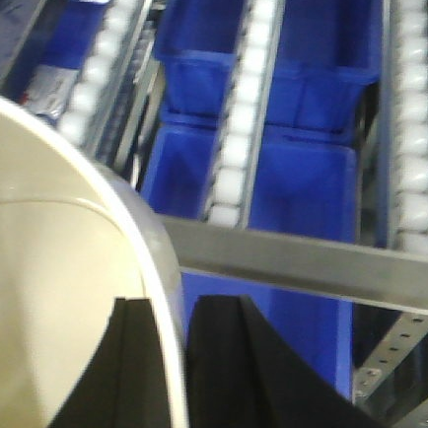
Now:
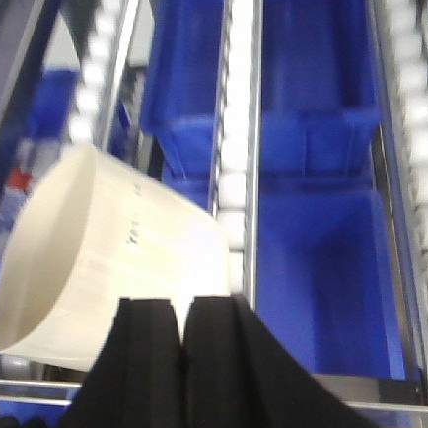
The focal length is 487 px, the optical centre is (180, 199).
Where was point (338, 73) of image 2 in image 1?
[337, 38]
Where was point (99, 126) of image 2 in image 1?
[122, 44]
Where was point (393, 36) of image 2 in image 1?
[403, 4]
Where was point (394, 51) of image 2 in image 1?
[402, 18]
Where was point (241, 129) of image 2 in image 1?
[256, 66]
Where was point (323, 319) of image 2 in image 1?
hidden
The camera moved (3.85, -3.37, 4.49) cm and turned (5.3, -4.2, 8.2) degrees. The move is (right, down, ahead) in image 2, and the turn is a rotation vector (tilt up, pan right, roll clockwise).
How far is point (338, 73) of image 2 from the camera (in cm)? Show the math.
Same point in image 1: (337, 38)
Lens distortion: small
With the camera's turn undone = (337, 38) rotated by (-5.3, 4.2, -8.2) degrees = (351, 60)
Parallax in x = 351 - 338 = 13 px
Pixels from centre = 351 - 180 = 171 px
Depth = (focal length · move right - pixels from centre · move ahead) / parallax = (487 · 3.85 - 171 · 4.49) / 13 = (1874.95 - 767.79) / 13 = 1107.16 / 13 = 85.2 cm
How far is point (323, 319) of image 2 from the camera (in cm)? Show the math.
Same point in image 1: hidden, so can't triangulate
Estimated depth ≈ 82.5 cm
